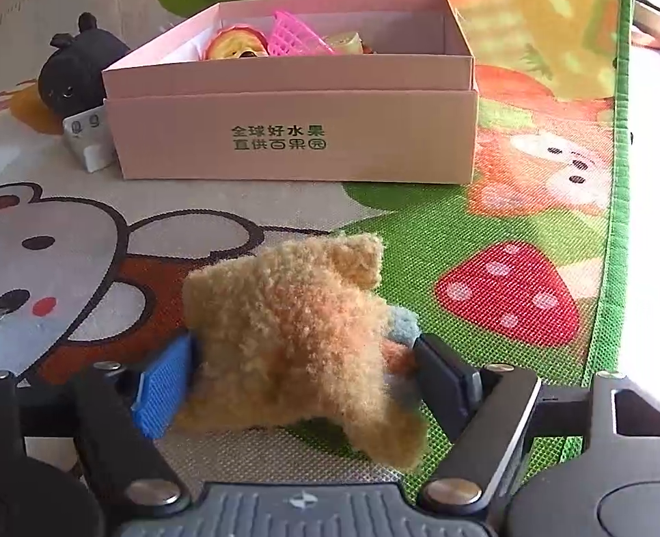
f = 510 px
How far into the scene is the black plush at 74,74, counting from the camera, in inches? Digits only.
13.0
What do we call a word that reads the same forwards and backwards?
A word that reads the same in both directions is called a palindrome.
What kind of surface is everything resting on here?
A colorful mat with cartoon pictures
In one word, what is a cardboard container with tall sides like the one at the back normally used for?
Storage
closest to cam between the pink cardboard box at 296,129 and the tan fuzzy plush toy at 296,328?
tan fuzzy plush toy
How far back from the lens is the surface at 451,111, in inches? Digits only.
8.9
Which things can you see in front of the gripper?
A fuzzy tan toy, a pink box with items inside, a black plush, and a small white object
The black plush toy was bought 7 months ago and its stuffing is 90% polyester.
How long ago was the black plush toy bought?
7 months ago
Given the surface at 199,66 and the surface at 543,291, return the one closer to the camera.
surface at 543,291
